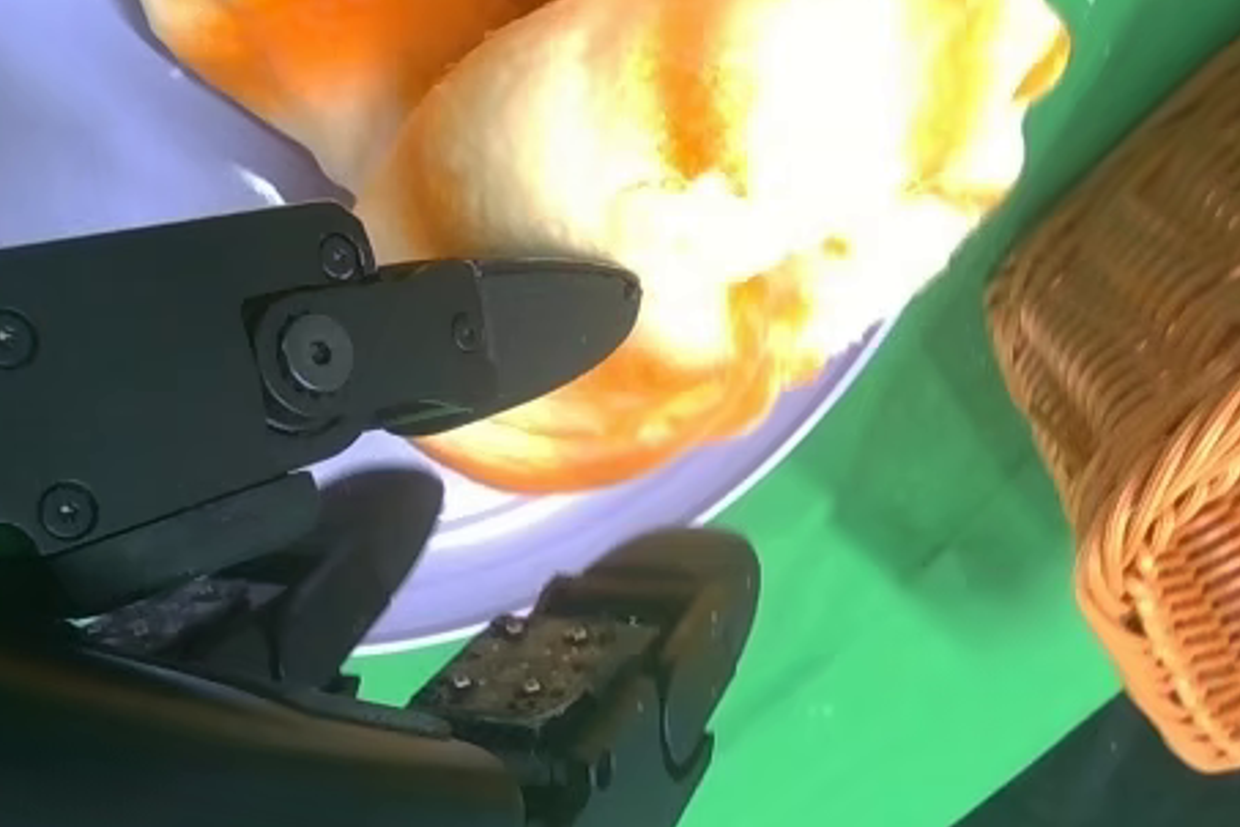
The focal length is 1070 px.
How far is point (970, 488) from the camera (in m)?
0.300
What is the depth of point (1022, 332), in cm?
23.8
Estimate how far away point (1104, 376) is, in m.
0.206
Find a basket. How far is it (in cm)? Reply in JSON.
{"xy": [1200, 319], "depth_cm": 19.1}
